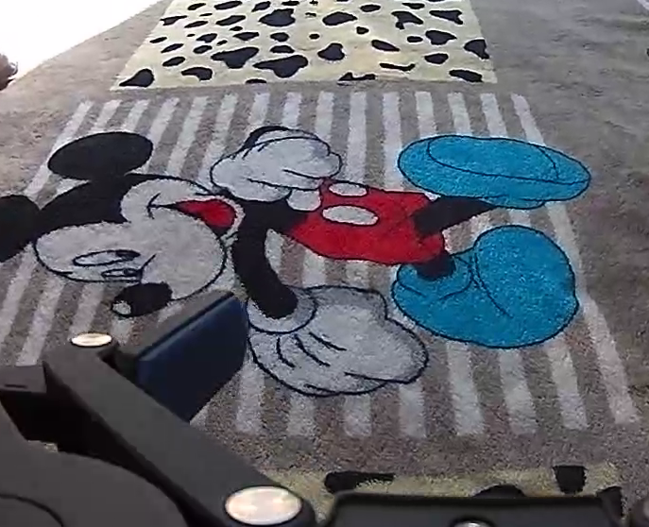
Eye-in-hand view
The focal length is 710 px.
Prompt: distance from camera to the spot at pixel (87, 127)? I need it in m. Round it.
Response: 0.48m

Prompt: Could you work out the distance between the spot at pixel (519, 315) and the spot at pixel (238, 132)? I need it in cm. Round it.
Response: 23cm

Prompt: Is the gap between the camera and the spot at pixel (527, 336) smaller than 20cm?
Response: no

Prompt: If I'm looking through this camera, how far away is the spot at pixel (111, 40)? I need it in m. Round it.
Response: 0.61m

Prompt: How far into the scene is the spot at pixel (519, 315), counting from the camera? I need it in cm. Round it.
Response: 32cm

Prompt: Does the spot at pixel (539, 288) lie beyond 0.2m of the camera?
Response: yes

